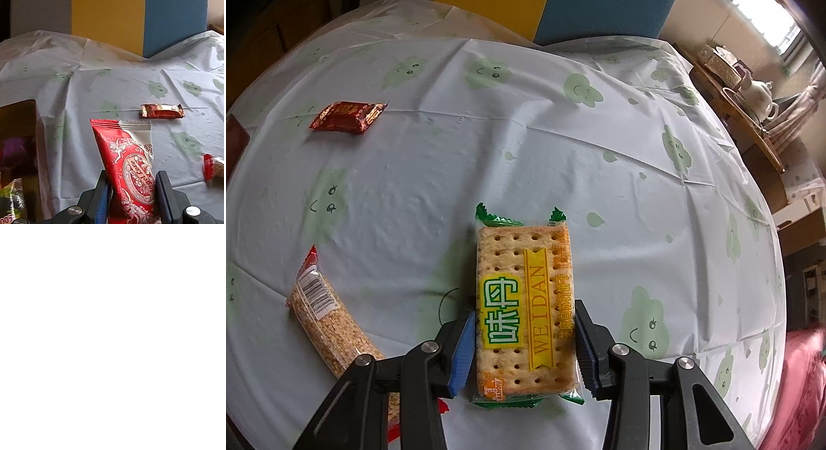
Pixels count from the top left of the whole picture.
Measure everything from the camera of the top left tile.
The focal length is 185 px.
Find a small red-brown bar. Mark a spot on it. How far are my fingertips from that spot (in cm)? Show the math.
Where the fingertips would meet: at (133, 174), depth ≈ 13.1 cm
Small red-brown bar: at (161, 111), depth ≈ 33.4 cm
Ahead = object depth − fingertip depth = 33.4 − 13.1 = 20.3 cm
Right of the fingertips ≈ 5.2 cm
Down from the fingertips ≈ -6.3 cm
Distance = √(ahead² + right² + down²) = √(20.3² + 5.2² + (-6.3)²) = 21.9 cm
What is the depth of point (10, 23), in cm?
73.8
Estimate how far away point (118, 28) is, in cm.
84.6
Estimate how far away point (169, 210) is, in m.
0.080
